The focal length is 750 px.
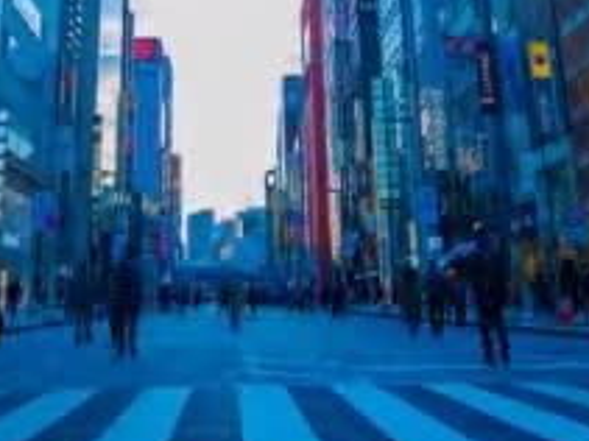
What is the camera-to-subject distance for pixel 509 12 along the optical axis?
48.0 metres

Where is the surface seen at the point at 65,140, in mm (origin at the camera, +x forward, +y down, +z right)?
(61106, -6837, -19700)

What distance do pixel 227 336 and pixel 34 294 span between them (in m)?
38.3

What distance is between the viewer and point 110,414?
6452 mm

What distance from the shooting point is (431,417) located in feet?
22.0

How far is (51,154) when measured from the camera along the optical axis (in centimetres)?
5968

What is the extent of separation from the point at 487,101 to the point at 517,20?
16.7 ft

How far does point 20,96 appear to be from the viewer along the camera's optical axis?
50.5 m

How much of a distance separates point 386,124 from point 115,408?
72.8 metres

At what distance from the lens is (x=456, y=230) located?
57.7 metres

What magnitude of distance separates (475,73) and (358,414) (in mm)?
45451

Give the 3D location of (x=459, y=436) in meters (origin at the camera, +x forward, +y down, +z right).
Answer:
(5.80, 1.53, 1.08)

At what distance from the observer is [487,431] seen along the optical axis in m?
6.07

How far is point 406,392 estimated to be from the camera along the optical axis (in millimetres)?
8469

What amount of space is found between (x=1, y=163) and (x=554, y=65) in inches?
1228

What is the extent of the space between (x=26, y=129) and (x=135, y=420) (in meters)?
50.6

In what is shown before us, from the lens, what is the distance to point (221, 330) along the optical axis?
26.0m

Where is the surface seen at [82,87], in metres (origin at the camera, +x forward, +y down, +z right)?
(74.72, -13.90, -22.27)
